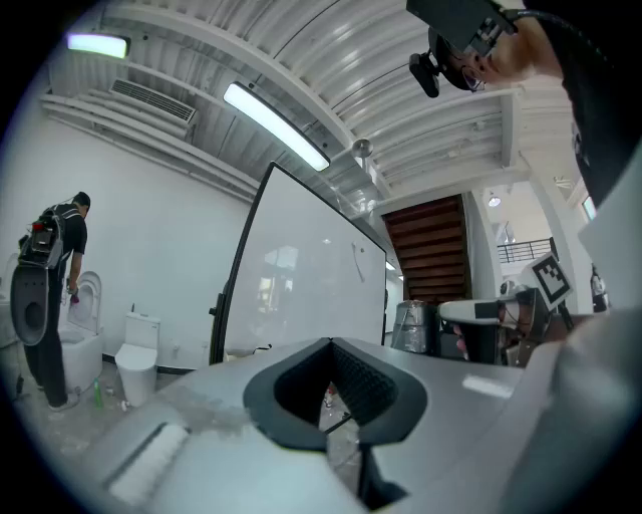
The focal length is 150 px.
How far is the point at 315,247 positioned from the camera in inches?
29.53

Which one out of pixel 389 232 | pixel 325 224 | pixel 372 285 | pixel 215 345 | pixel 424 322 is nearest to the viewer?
pixel 215 345

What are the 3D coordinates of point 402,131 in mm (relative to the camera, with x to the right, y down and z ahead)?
(879, -1463, 1295)

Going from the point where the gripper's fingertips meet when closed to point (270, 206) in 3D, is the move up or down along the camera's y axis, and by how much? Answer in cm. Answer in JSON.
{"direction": "up", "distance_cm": 27.5}

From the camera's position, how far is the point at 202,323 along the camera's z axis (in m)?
1.59

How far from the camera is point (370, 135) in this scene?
1.33 meters

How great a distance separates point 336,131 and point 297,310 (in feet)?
5.51

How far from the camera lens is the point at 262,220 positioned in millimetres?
553

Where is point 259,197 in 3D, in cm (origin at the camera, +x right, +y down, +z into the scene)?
(-26.2, -25.1, 55.2)

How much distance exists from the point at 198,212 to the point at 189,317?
1443 millimetres

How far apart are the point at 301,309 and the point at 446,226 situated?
2734 mm

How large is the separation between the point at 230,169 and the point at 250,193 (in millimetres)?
556

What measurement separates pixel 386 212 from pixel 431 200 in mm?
713

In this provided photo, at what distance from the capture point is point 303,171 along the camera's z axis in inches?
81.74

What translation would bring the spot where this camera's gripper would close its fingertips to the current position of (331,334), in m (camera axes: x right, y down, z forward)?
(0.027, 0.349, 0.654)

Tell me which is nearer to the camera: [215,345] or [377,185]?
[215,345]

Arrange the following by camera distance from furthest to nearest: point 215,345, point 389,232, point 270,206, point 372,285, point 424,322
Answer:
point 389,232
point 424,322
point 372,285
point 270,206
point 215,345

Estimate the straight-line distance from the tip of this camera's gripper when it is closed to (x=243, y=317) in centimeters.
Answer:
47.3

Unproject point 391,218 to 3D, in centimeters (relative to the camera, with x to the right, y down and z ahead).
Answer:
(116.6, -72.9, 247.7)

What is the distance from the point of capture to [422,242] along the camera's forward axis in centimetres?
247.0

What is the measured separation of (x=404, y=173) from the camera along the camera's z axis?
181.5cm

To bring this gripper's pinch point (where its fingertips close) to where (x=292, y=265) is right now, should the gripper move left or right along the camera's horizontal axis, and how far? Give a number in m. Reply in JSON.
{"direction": "left", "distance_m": 0.147}

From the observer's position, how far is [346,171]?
1961mm

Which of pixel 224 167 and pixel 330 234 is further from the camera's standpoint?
pixel 224 167

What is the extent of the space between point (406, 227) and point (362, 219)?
2.656 ft

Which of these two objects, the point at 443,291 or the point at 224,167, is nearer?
the point at 224,167

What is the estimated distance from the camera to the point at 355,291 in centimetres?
96.6
